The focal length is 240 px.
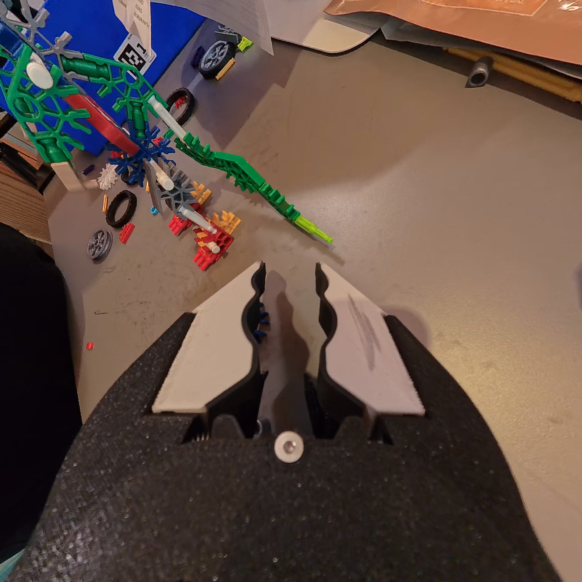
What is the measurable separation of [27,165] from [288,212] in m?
0.603

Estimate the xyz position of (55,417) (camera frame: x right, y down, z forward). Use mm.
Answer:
(-211, 113, 218)

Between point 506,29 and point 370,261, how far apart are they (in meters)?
0.127

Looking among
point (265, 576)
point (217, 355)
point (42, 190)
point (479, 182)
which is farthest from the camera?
point (42, 190)

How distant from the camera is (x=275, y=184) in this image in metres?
0.190

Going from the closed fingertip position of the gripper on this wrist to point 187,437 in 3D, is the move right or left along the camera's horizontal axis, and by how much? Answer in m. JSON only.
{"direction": "left", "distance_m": 0.025}

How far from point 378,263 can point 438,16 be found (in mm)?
145

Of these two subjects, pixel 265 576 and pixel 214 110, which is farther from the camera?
pixel 214 110

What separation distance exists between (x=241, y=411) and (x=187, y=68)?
0.394 m

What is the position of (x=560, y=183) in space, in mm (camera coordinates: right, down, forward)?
(124, -50, 112)

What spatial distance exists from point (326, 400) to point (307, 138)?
7.38 inches

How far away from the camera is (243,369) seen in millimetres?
73

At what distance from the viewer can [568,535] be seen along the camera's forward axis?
8.7cm

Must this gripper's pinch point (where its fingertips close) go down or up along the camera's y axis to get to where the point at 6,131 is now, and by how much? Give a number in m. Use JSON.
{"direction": "up", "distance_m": 0.269}

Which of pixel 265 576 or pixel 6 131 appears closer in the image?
pixel 265 576

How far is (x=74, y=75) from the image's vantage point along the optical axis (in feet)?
0.374

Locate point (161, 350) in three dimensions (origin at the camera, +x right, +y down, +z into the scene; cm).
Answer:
(-4.2, 1.9, 7.9)

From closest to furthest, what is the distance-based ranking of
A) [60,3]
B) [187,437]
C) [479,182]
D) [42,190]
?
[187,437]
[479,182]
[60,3]
[42,190]

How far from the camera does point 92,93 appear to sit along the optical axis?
0.292 m

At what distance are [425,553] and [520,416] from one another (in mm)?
95

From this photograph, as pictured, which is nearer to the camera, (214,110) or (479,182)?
(479,182)

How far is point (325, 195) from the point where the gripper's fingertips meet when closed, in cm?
5.7

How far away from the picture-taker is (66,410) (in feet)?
0.749

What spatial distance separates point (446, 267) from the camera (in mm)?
125

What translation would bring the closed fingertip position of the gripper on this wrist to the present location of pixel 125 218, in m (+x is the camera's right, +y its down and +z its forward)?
(-0.181, -0.065, 0.113)

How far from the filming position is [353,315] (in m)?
0.095

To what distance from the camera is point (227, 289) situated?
10.8 cm
